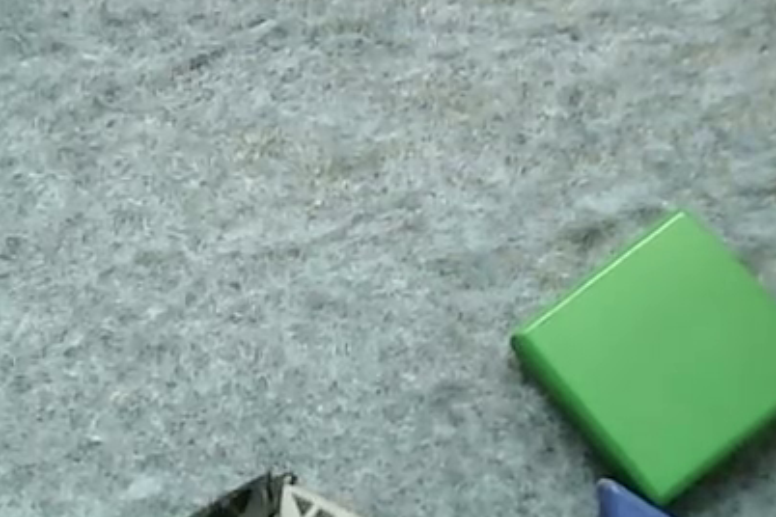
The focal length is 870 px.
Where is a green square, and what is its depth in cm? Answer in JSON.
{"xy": [672, 355], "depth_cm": 13.5}
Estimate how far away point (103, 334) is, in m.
0.163
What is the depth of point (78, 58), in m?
0.179
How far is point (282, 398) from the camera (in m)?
0.154
